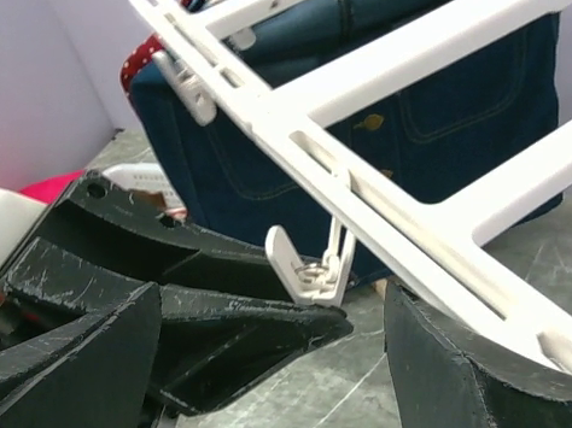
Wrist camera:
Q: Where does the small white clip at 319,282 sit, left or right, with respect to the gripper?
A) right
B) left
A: A)
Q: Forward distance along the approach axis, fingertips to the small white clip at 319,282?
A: 2.1 centimeters.
